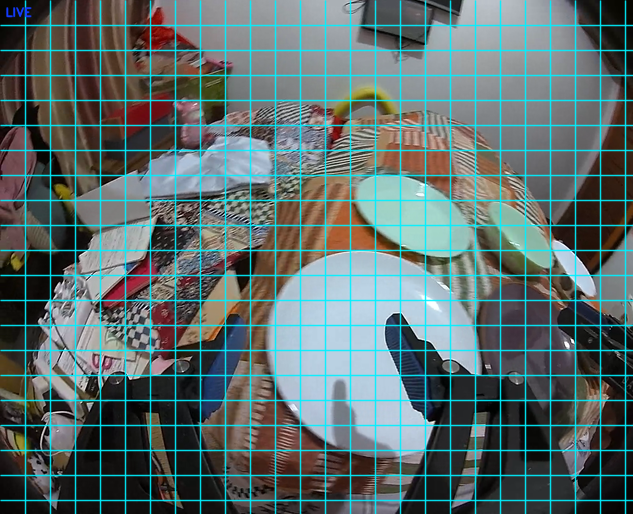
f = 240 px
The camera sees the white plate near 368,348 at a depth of 19.3 centimeters.
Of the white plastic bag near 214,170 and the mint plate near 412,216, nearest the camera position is the mint plate.
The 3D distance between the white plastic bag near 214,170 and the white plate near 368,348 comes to 59.4 centimeters.
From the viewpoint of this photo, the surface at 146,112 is 61.1 centimeters away.
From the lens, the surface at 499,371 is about 16.1 centimeters away.
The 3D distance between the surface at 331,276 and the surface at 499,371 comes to 19.4 centimeters.
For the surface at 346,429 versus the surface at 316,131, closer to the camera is the surface at 346,429.
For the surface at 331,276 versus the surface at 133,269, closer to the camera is the surface at 331,276.
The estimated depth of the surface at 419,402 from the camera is 6.8 centimeters.
